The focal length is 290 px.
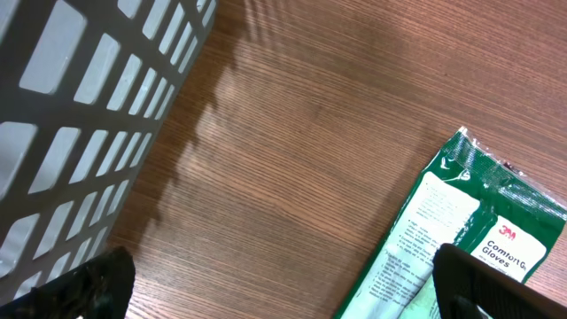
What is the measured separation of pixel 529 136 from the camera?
0.850 feet

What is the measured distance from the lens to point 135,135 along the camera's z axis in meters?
0.197

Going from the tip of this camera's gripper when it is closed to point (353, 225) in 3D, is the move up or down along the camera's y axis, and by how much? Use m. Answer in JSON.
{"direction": "down", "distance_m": 0.024}

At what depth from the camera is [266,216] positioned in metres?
0.253

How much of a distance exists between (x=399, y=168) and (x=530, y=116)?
0.428 feet

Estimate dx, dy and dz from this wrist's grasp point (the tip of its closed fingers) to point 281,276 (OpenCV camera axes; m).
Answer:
(-0.002, 0.069, 0.159)

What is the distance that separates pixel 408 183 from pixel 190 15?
8.62 inches

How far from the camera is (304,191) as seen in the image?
0.253 meters

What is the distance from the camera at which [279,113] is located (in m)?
0.251

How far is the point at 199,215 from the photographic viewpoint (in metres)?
0.251

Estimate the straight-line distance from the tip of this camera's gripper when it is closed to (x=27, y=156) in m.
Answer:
0.100

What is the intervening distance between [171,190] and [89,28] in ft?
0.546

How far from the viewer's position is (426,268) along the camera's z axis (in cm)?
24.5

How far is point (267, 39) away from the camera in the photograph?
25.0 centimetres

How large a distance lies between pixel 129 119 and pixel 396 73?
0.215 metres

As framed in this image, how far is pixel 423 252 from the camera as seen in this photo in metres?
0.244

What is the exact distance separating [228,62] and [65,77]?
159 mm

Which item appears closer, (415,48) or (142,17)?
(142,17)

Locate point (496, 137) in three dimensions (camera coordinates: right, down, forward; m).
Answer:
(0.192, -0.020, 0.258)

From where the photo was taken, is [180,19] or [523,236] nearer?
[180,19]

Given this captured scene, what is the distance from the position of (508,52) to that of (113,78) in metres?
0.314

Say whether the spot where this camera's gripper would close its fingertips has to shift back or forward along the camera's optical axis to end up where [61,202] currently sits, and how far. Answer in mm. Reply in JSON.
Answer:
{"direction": "forward", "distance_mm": 46}

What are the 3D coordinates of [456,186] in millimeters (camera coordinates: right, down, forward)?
(147, 22, 245)

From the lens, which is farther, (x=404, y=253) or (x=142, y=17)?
(x=404, y=253)

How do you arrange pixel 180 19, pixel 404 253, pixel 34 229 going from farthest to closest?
pixel 404 253 → pixel 180 19 → pixel 34 229

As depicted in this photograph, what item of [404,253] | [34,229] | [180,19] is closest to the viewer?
[34,229]

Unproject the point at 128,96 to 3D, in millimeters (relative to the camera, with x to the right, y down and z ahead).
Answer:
(-87, -36, 158)
